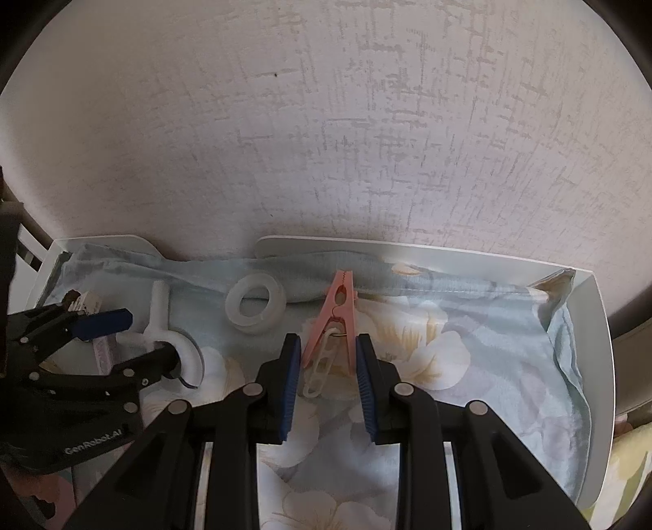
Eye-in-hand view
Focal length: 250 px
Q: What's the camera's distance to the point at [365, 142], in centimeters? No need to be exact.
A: 10 centimeters.
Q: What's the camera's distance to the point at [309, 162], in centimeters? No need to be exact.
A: 11 centimeters.
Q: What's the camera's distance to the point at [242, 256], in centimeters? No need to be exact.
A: 19 centimeters.
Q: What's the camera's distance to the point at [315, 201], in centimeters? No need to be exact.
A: 14 centimeters.
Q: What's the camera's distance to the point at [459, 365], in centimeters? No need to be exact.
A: 13 centimeters.
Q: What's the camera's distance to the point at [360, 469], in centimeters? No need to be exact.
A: 10 centimeters.
